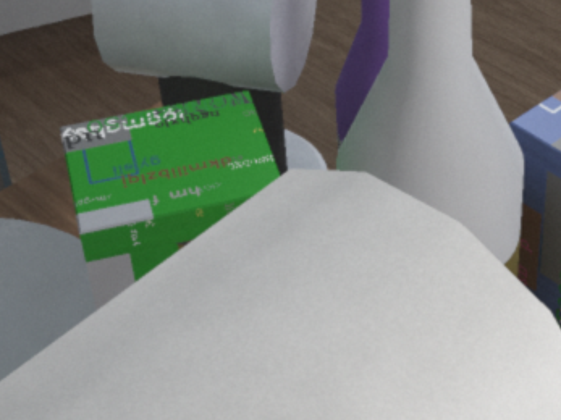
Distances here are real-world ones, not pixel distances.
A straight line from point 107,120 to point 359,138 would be four inches long.
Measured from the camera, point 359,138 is twenty-one inches away.
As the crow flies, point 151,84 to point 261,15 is fifty-eight inches.
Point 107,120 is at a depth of twenty-two inches.
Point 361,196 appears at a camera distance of ten inches.
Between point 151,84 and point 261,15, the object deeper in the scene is point 151,84.
